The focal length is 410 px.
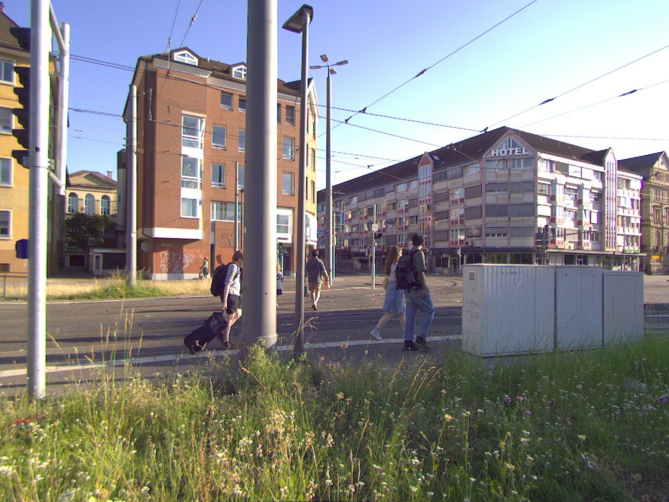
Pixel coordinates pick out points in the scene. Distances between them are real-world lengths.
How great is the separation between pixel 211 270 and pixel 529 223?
193 feet

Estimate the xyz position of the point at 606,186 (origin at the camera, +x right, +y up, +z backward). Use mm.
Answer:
(43057, 9799, -68030)

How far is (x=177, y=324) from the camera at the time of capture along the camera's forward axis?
28.4ft

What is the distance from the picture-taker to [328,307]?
12223 millimetres

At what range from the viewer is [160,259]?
3283cm

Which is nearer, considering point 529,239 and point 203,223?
point 203,223

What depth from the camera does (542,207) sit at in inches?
2337

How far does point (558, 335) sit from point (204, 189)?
33.1 metres

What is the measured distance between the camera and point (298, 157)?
5442 mm

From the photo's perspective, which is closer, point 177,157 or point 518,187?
point 177,157

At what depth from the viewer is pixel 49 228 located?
34355mm

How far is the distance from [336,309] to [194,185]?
84.4 feet

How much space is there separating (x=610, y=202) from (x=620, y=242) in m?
7.45

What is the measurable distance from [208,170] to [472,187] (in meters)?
40.6

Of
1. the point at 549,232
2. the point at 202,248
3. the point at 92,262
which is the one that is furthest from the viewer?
the point at 549,232

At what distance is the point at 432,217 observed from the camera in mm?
68863

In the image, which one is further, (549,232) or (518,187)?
(518,187)

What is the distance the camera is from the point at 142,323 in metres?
8.60

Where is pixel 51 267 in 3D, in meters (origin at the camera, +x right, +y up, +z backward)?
(-24.80, -1.37, -34.75)

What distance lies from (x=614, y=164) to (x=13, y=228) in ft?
280

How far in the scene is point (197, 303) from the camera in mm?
12732

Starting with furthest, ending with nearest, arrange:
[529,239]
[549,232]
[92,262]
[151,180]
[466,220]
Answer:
[466,220] → [529,239] → [549,232] → [92,262] → [151,180]

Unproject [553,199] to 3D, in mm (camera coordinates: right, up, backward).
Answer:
(30965, 7006, -60307)
